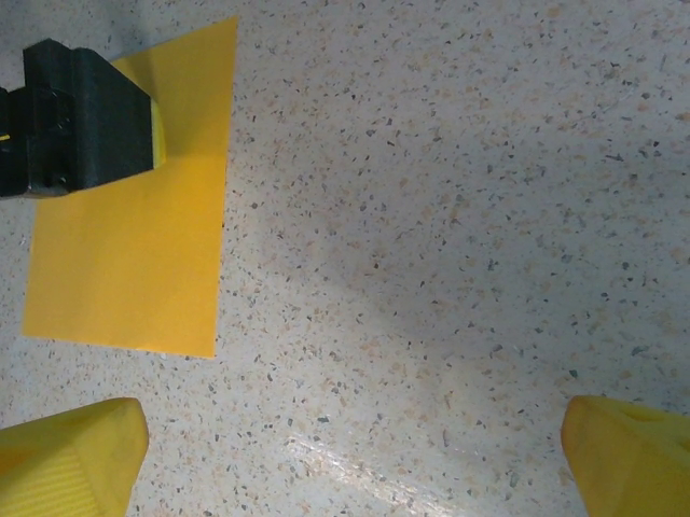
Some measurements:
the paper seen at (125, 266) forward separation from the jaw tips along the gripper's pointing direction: 16.6 cm
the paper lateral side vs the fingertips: left
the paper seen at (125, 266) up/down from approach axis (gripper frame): 4.6 cm down
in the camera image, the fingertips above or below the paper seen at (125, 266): below
